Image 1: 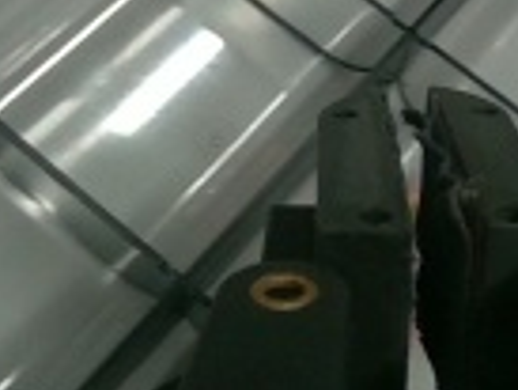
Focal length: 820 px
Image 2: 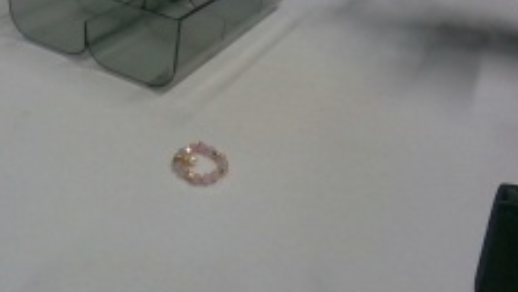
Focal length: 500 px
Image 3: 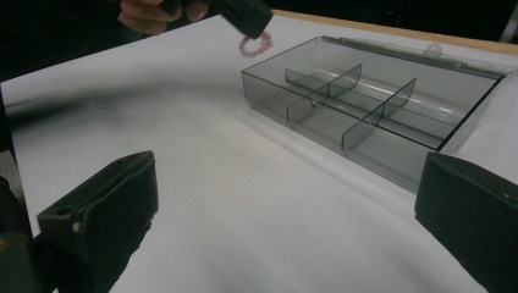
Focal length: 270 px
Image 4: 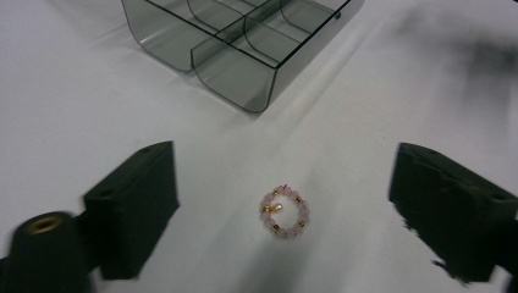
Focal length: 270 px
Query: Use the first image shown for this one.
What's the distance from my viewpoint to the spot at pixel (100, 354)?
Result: 14.2 cm from the camera.
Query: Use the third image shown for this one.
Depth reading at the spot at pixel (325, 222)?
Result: About 17.3 cm.
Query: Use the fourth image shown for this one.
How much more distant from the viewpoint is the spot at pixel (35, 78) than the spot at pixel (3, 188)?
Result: by 4.2 cm
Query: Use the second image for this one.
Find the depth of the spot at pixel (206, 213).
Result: That's 21.3 cm.
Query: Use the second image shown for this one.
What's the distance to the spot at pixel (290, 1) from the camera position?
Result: 43.8 cm from the camera.
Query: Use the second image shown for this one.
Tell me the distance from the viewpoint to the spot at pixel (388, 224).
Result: It's roughly 23.2 cm from the lens.
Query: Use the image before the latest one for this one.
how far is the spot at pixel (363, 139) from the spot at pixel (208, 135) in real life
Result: They're about 14.4 cm apart.
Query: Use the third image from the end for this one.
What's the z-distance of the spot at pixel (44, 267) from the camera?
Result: It's 17.2 cm away.
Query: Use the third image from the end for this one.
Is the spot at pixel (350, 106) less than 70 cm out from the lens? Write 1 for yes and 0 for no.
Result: 1
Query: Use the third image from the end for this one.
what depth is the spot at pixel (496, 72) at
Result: It's roughly 38.9 cm from the lens.
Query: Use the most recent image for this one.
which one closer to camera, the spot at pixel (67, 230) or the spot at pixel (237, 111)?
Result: Going with the spot at pixel (67, 230).
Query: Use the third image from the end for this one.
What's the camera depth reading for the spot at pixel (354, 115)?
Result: 30.4 cm.
